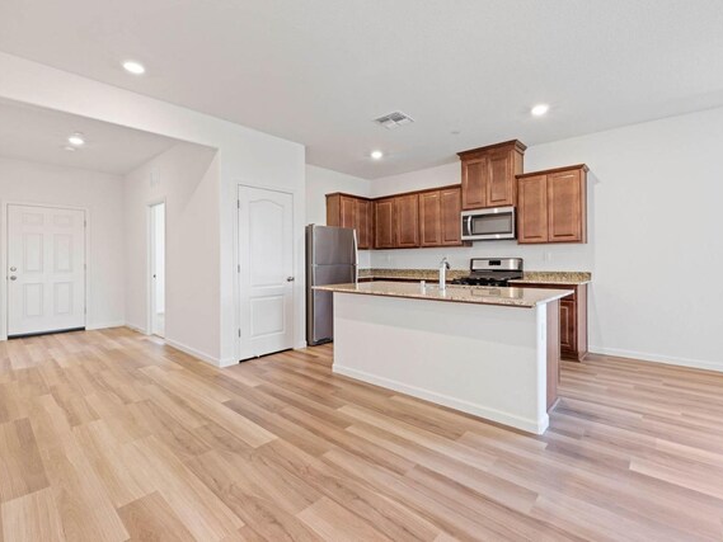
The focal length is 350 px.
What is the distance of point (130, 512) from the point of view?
5.77 ft

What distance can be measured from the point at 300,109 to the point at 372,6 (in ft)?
5.48

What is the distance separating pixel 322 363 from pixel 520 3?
369 centimetres

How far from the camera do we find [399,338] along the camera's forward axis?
325 centimetres

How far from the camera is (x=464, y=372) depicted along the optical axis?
111 inches

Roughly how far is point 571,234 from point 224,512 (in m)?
4.42

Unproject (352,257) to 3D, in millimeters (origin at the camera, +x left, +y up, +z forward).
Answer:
(132, 219, 5606)

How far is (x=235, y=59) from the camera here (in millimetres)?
2840

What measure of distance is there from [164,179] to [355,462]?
4.88 m

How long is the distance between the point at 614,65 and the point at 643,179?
1.88m

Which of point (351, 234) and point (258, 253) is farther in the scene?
point (351, 234)

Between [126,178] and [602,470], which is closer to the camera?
[602,470]

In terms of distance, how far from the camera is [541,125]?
4072mm

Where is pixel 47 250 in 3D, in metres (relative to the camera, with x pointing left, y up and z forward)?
(5.13, 0.33, 5.99)

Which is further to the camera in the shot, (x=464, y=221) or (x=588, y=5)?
(x=464, y=221)

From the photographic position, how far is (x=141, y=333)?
6.01 metres

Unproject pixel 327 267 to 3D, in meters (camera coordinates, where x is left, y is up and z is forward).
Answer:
(0.49, 0.05, 5.20)

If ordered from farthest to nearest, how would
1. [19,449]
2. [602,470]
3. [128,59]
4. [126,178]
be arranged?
[126,178] → [128,59] → [19,449] → [602,470]

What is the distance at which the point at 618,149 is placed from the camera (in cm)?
420

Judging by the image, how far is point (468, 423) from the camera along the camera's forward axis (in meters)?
2.60

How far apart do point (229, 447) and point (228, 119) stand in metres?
3.39

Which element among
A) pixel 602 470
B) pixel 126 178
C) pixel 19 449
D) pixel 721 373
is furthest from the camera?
pixel 126 178

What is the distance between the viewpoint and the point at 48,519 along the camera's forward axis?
1.73m
